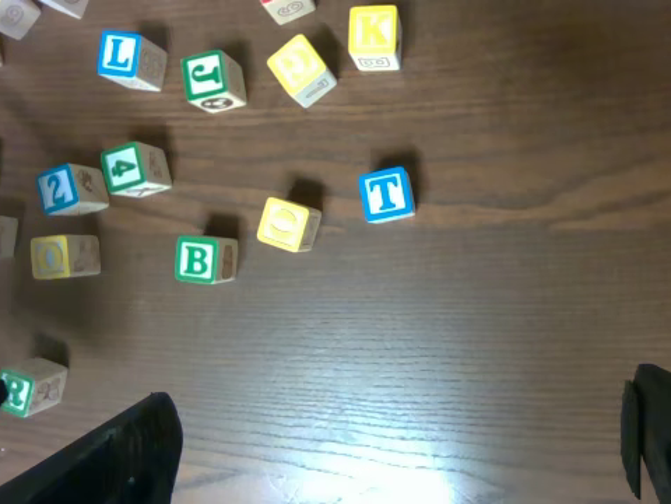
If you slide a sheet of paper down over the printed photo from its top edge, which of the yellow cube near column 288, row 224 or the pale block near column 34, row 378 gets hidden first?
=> the yellow cube
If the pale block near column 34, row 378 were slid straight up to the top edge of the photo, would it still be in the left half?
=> yes
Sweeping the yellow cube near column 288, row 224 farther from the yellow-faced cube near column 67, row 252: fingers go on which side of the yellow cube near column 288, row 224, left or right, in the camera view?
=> left
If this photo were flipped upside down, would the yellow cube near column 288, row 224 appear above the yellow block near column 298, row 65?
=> yes
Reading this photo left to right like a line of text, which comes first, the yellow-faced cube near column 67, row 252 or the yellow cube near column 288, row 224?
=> the yellow-faced cube
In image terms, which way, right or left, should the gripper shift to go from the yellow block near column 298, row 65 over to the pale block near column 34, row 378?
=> left
